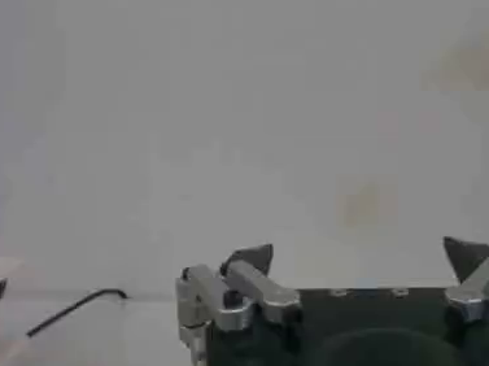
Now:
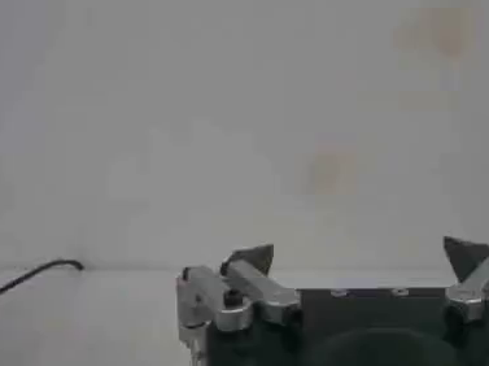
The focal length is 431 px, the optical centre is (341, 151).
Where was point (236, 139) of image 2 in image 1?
[274, 174]
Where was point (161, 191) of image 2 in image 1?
[202, 224]
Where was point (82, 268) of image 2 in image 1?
[126, 297]
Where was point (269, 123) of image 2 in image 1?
[306, 159]
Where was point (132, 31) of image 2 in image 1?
[177, 72]
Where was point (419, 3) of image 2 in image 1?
[456, 39]
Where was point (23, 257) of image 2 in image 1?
[74, 285]
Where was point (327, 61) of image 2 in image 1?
[363, 98]
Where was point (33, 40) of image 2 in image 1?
[86, 82]
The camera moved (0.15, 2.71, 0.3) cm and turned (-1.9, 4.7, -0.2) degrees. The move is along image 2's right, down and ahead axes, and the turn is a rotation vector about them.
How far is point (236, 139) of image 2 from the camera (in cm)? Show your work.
Match in image 1: (274, 174)
Lens distortion: small
Corrected for the turn = (274, 174) rotated by (1.9, -4.7, 0.2) degrees = (237, 160)
Disparity in y = 160 - 139 = 21 px
Pixels from centre = 160 - 151 = 9 px
Depth = (focal length * move down - pixels from centre * move ahead) / disparity = (431 * 2.71 - 9 * 0.3) / 21 = (1168.01 - 2.7) / 21 = 1165.31 / 21 = 55.5 cm
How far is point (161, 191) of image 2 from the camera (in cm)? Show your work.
Match in image 1: (202, 224)
Lens distortion: small
Corrected for the turn = (202, 224) rotated by (1.9, -4.7, 0.2) degrees = (162, 211)
Disparity in y = 211 - 191 = 20 px
Pixels from centre = 211 - 151 = 60 px
Depth = (focal length * move down - pixels from centre * move ahead) / disparity = (431 * 2.71 - 60 * 0.3) / 20 = (1168.01 - 18) / 20 = 1150.01 / 20 = 57.5 cm
